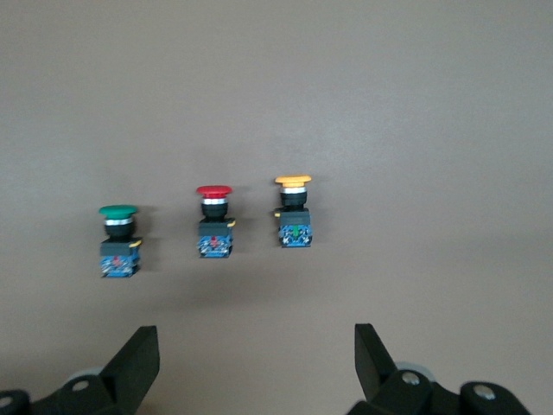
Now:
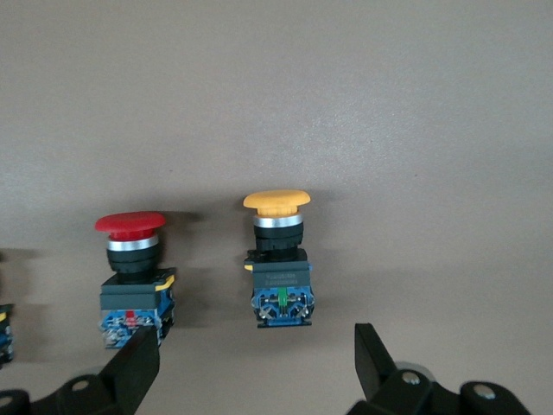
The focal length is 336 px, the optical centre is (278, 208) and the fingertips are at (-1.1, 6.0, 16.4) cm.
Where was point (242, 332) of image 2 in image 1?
[272, 253]
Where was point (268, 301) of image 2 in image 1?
[287, 233]
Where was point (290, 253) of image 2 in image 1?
[300, 207]
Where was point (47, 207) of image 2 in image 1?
[162, 183]
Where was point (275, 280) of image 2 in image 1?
[291, 221]
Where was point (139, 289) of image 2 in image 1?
[219, 225]
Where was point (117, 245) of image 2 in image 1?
[207, 201]
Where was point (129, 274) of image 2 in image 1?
[213, 217]
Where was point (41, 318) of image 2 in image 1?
[156, 246]
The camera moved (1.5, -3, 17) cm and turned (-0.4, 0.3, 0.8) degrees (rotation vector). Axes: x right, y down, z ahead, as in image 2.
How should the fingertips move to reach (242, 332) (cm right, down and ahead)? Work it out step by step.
In image 1: (272, 253)
Lens distortion: small
Corrected for the turn = (272, 253) rotated by (0.4, -0.3, -0.8) degrees = (271, 251)
Parallax in y = 251 - 332 = -81 px
Pixels from centre = 251 - 208 = 43 px
Depth = (focal length * move down - pixels from centre * move ahead) / parallax = (336 * (-3) - 43 * 17) / (-81) = (-1008 - 731) / (-81) = -1739 / (-81) = 21.5 cm
Right of the camera = (x - centre x) * depth / focal length = (242 - 278) * 21.5 / 336 = -2.3 cm
Down from the camera = (y - centre y) * depth / focal length = (332 - 208) * 21.5 / 336 = 7.9 cm
From the fingertips = (right, down, depth) - fingertips = (-2.3, 7.9, 21.5) - (-1.1, 6.0, 16.4) = (-1.2, 1.9, 5.1) cm
Is that point where the fingertips would close? no
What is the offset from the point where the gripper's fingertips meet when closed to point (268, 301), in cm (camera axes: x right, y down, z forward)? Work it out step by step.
In image 1: (287, 233)
Lens distortion: small
Corrected for the turn = (287, 233) rotated by (0.4, -0.3, -0.8) degrees = (286, 231)
Parallax in y = 231 - 301 = -70 px
Pixels from centre = 231 - 208 = 23 px
Depth = (focal length * move down - pixels from centre * move ahead) / parallax = (336 * (-3) - 23 * 17) / (-70) = (-1008 - 391) / (-70) = -1399 / (-70) = 20.0 cm
Right of the camera = (x - centre x) * depth / focal length = (268 - 278) * 20.0 / 336 = -0.6 cm
Down from the camera = (y - centre y) * depth / focal length = (301 - 208) * 20.0 / 336 = 5.5 cm
From the fingertips = (right, down, depth) - fingertips = (-0.6, 5.5, 20.0) - (-1.1, 6.0, 16.4) = (0.5, -0.5, 3.6) cm
Is that point where the fingertips would close? no
